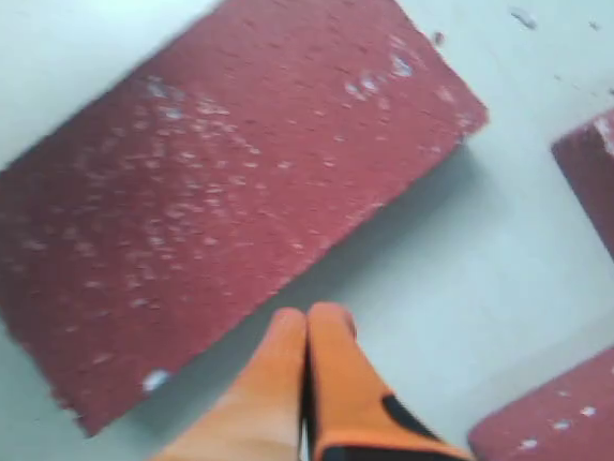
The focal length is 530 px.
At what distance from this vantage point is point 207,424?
0.074 metres

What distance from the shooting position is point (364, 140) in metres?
0.228

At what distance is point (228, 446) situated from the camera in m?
0.067

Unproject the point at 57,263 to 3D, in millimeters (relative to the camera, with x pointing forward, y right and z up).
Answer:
(233, -108, -14)

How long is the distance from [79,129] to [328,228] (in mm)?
117

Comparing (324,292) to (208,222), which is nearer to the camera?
(208,222)

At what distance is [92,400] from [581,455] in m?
0.212

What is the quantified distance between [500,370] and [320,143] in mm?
152

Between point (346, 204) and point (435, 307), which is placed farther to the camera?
point (435, 307)

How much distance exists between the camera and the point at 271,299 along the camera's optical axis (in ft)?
0.916

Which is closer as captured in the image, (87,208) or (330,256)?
(87,208)

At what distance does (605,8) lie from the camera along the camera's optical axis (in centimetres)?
27.3

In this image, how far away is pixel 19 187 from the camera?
23.3cm

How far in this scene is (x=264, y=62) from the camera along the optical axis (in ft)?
0.750

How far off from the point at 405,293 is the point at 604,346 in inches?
4.11

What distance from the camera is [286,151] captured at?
0.229 metres

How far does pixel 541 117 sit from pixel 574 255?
0.074 meters

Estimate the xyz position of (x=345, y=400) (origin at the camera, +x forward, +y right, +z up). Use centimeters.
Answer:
(8.1, 0.6, -2.5)

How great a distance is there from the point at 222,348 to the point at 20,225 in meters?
0.113

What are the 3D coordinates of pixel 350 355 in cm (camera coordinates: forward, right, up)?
(9.5, 0.8, -2.2)

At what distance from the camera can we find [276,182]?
0.229m
